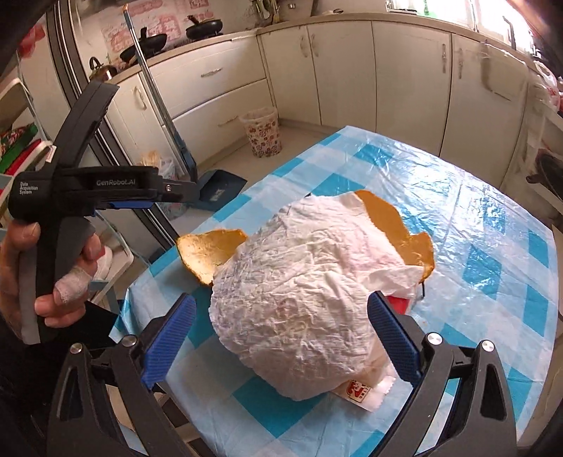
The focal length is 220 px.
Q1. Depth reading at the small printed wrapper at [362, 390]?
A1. About 12.5 cm.

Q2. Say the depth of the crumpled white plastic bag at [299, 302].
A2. About 12.4 cm.

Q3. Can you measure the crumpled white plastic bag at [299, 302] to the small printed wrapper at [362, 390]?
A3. About 9.4 cm.

